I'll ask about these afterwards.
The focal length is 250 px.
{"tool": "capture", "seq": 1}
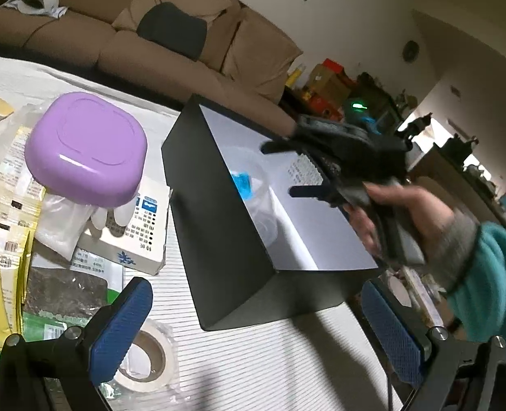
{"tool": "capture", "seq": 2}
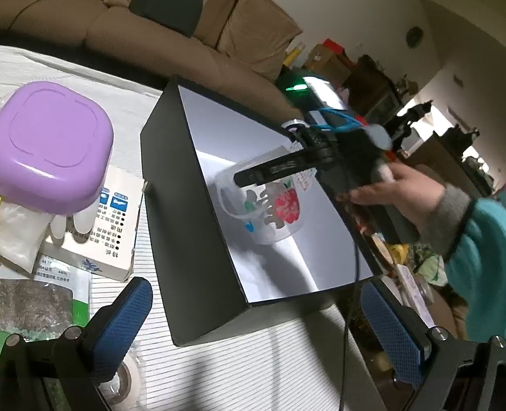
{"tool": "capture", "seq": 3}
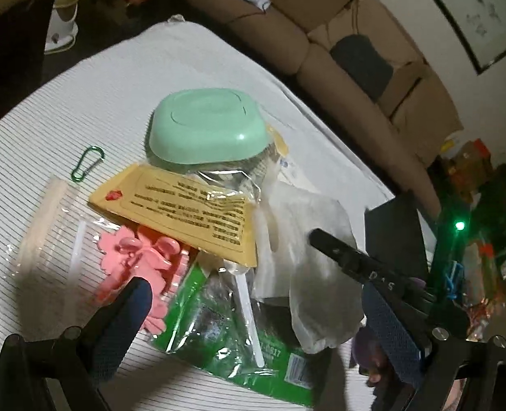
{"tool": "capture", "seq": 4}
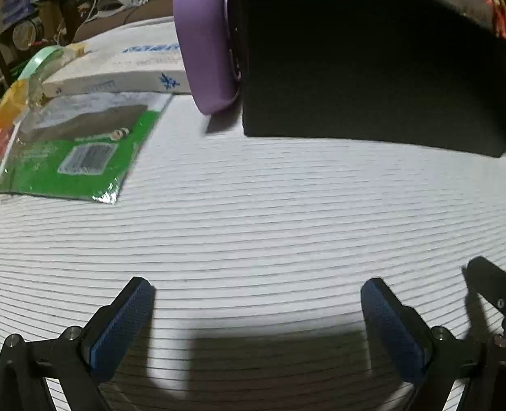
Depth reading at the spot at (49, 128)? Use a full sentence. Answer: Seen from the camera, the spot at (49, 128) lies at a depth of 19.8 cm.
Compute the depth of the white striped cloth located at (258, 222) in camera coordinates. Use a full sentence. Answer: The camera sees the white striped cloth located at (258, 222) at a depth of 13.5 cm.
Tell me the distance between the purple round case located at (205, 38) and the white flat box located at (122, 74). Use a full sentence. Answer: Going straight from the purple round case located at (205, 38) to the white flat box located at (122, 74) covers 14.3 cm.
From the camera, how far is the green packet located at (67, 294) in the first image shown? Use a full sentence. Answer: Along the camera's viewing axis, the green packet located at (67, 294) in the first image shown is 16.1 cm out.
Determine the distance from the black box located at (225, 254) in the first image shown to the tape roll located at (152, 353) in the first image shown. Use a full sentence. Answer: The Euclidean distance from the black box located at (225, 254) in the first image shown to the tape roll located at (152, 353) in the first image shown measures 11.1 cm.
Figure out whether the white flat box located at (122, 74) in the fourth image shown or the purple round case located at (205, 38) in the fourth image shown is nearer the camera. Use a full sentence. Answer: Of the purple round case located at (205, 38) in the fourth image shown and the white flat box located at (122, 74) in the fourth image shown, the camera is closer to the purple round case.
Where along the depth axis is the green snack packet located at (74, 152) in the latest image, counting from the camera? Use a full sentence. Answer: From where the picture was taken, the green snack packet located at (74, 152) in the latest image is about 17.4 cm away.
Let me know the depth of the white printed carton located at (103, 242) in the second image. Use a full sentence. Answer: The estimated depth of the white printed carton located at (103, 242) in the second image from the camera is 19.8 cm.
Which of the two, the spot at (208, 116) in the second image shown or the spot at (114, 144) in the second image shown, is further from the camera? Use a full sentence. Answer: Between the spot at (208, 116) in the second image shown and the spot at (114, 144) in the second image shown, the one lying at greater depth is the spot at (208, 116) in the second image shown.
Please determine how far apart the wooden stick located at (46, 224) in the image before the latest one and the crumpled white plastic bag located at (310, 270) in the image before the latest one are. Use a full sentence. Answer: A string stretched from the wooden stick located at (46, 224) in the image before the latest one to the crumpled white plastic bag located at (310, 270) in the image before the latest one would measure 23.1 cm.
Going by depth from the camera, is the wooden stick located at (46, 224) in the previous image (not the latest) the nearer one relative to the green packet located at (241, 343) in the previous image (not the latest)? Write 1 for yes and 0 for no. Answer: 1
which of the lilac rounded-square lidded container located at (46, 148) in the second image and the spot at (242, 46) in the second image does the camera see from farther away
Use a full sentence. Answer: Between the spot at (242, 46) in the second image and the lilac rounded-square lidded container located at (46, 148) in the second image, the one that lies farther from the camera is the spot at (242, 46) in the second image.
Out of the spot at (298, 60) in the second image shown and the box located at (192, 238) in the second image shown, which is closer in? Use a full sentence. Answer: Comparing the spot at (298, 60) in the second image shown with the box located at (192, 238) in the second image shown, the nearer to the camera is the box located at (192, 238) in the second image shown.
